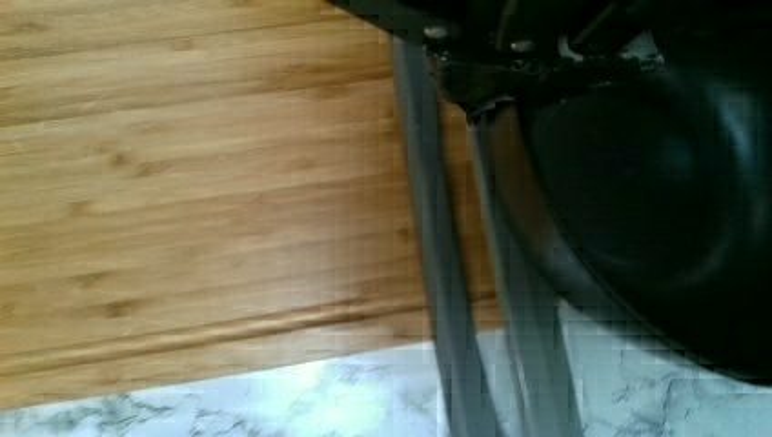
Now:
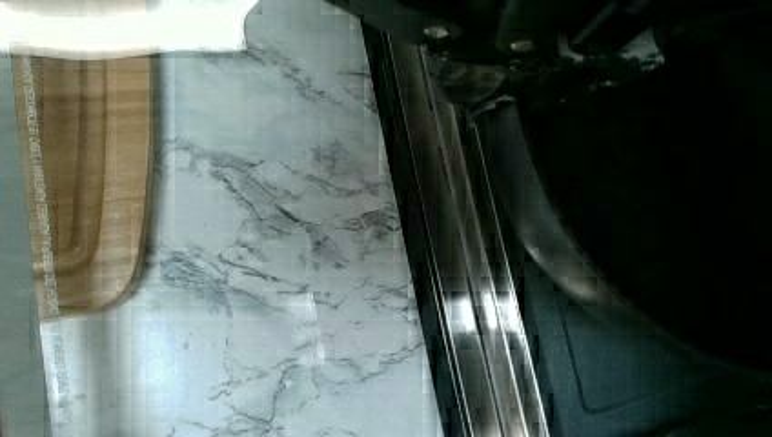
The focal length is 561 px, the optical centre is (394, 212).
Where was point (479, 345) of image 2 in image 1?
out of view
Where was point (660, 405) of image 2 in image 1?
out of view
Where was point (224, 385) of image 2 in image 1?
[624, 389]
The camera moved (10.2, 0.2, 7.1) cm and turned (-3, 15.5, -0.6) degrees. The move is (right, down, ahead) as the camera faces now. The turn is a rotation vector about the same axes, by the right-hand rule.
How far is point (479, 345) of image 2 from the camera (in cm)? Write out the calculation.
Same point in image 1: out of view, so can't triangulate
Depth ≈ 22.0 cm
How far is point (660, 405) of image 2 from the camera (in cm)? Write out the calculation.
Same point in image 1: out of view, so can't triangulate
Depth ≈ 24.6 cm
